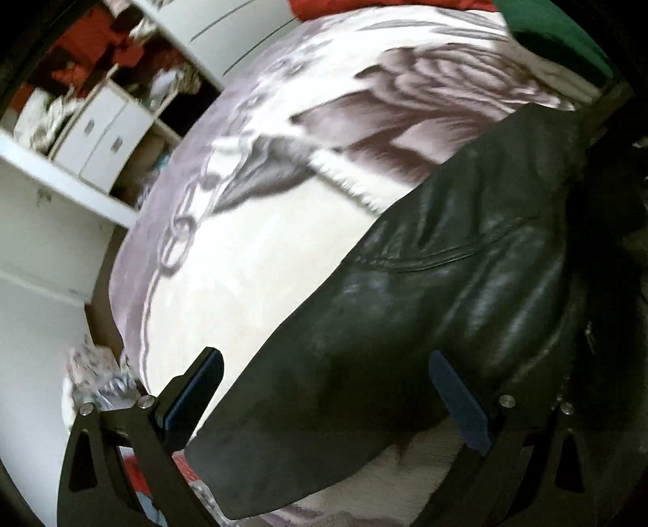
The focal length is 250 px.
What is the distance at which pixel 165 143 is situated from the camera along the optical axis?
1.004 metres

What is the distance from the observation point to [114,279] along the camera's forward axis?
0.468 m

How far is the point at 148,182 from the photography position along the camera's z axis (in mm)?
1000

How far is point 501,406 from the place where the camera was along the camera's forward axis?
0.060 metres

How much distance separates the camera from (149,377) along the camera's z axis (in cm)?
31.7

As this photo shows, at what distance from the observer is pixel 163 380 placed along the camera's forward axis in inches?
11.87

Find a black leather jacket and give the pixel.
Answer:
(425, 292)
